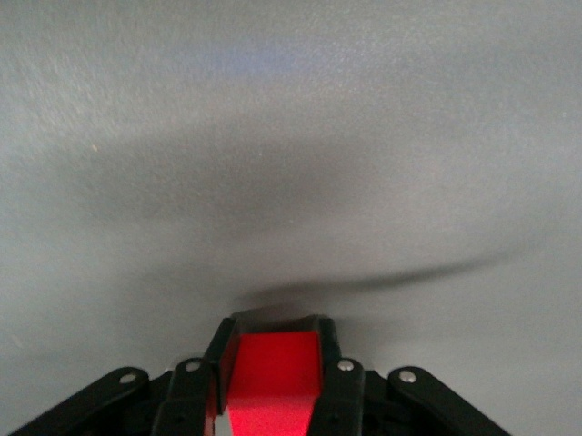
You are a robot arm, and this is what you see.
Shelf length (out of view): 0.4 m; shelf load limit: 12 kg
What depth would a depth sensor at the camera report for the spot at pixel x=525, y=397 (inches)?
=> In camera coordinates, the spot at pixel x=525, y=397 has a depth of 6.7 inches.
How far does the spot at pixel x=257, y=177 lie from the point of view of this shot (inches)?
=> The camera is separated from the spot at pixel x=257, y=177 by 5.2 inches.
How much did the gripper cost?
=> The photo can't show what the gripper cost, so I can't tell.
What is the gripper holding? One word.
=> Block
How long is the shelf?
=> The shelf is given as 0.4 m long.
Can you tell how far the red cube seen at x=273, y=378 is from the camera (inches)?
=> By my estimate, the red cube seen at x=273, y=378 is 5.0 inches from the camera.
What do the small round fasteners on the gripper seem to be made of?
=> Shiny metal
